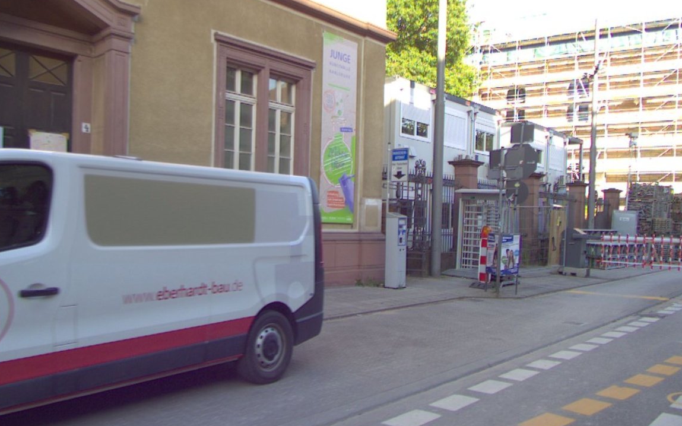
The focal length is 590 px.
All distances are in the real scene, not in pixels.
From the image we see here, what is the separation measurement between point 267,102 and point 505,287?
6.95 meters

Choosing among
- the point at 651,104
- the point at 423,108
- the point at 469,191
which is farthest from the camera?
the point at 651,104

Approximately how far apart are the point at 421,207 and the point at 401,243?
1.69 m

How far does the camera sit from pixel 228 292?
498 cm

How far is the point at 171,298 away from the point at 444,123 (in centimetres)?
1681

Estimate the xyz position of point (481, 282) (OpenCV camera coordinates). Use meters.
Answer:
(3.30, 1.62, 14.60)

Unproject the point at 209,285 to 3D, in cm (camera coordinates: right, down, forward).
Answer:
(-109, 58, 479)

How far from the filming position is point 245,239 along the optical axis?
517cm

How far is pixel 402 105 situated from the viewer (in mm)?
18281

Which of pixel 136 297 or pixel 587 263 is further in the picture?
pixel 587 263

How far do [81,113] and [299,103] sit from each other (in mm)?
4673

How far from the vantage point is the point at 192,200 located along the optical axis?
4.57 meters

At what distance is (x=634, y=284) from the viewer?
54.3ft

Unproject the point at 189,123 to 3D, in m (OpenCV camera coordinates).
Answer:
(-2.66, -1.53, 10.16)

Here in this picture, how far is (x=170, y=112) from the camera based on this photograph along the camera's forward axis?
32.3 feet

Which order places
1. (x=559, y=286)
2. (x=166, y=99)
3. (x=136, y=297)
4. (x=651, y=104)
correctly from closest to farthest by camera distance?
1. (x=136, y=297)
2. (x=166, y=99)
3. (x=559, y=286)
4. (x=651, y=104)

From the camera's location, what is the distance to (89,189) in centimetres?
398

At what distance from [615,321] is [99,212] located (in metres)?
8.85

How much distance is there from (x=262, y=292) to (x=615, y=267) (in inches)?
784

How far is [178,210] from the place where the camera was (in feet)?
14.9

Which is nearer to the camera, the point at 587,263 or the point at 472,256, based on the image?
the point at 472,256

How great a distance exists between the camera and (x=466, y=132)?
21.5 metres

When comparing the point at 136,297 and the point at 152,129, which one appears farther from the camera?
the point at 152,129
